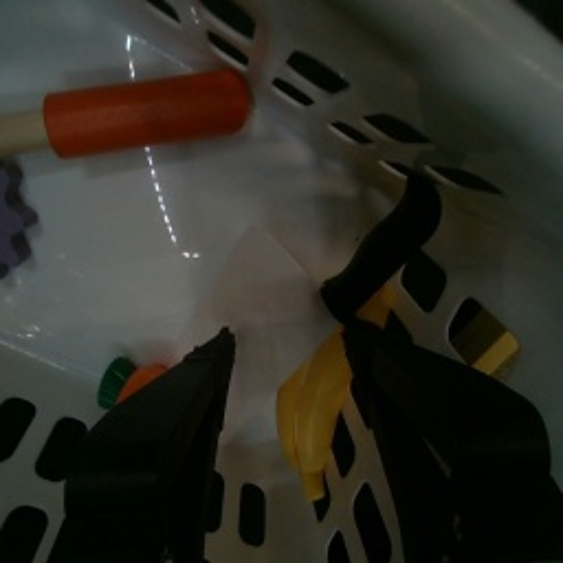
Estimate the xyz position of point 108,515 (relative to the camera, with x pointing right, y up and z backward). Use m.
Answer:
(-0.035, -0.035, -0.069)

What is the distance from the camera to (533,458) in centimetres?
7.1

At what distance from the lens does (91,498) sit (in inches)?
2.69

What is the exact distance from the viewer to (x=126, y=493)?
0.225ft

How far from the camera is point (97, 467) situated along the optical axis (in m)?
0.070

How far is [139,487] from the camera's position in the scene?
6.9 cm

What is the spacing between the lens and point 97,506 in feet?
0.225

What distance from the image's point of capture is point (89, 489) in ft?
0.225

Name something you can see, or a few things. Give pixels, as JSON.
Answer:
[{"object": "black stem", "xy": [381, 251]}, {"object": "orange cylinder", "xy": [150, 108]}]

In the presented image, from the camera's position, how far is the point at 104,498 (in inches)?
2.70
